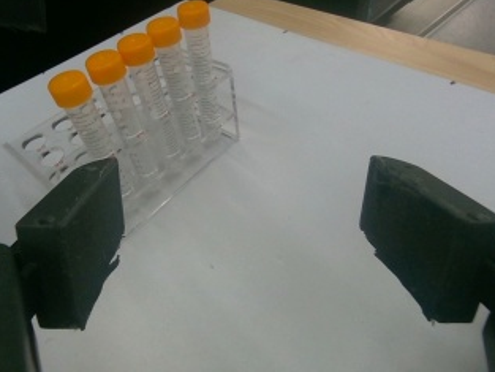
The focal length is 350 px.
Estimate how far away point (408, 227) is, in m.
0.08
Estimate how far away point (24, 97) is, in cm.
40.9
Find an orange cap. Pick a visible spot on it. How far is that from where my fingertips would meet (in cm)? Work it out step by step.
Where the fingertips would meet: at (245, 202), depth ≈ 11.2 cm
Orange cap: at (70, 91), depth ≈ 17.8 cm
Forward = object depth - fingertip depth = 17.8 - 11.2 = 6.6 cm
Right of the fingertips ≈ -8.6 cm
Down from the fingertips ≈ -5.4 cm
Total distance = sqrt(forward^2 + right^2 + down^2) = sqrt(6.6^2 + (-8.6)^2 + (-5.4)^2) = 12.1 cm
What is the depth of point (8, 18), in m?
0.20
